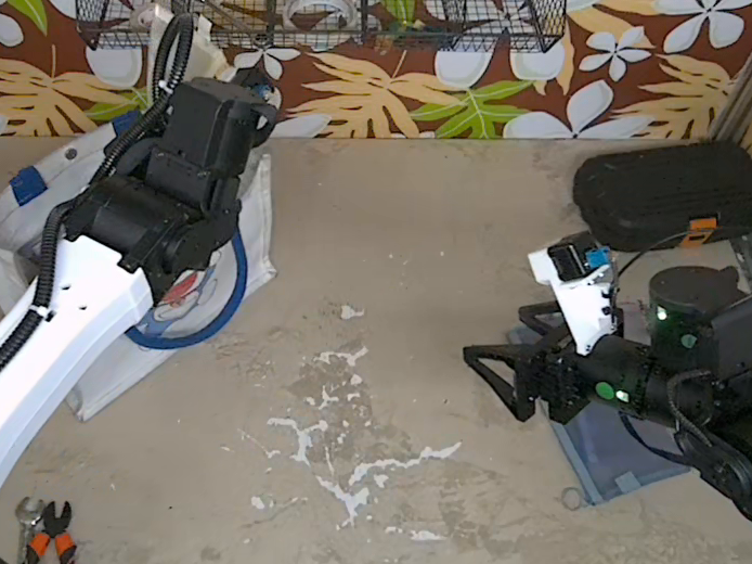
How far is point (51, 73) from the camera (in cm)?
117.1
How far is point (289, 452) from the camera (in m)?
0.924
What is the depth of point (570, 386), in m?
0.643
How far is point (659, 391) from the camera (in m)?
0.595
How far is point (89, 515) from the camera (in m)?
0.893
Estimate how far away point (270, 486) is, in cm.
89.9
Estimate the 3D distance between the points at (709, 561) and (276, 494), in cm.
47.2
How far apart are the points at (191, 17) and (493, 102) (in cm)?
56.7
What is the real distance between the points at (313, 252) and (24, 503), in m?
0.474
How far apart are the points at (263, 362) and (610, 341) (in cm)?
47.2
